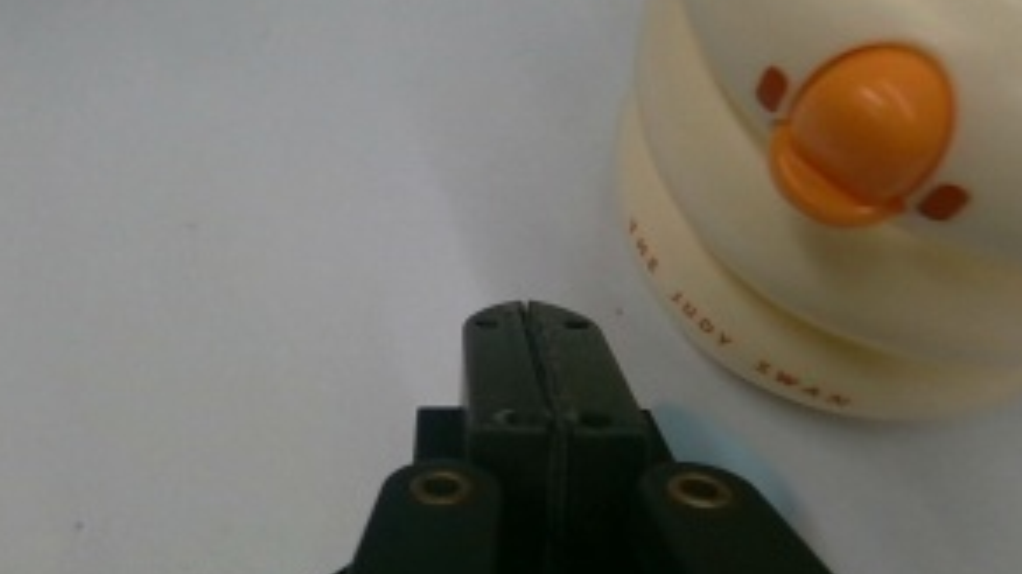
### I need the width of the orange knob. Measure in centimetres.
~2 centimetres

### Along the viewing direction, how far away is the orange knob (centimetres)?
~8 centimetres

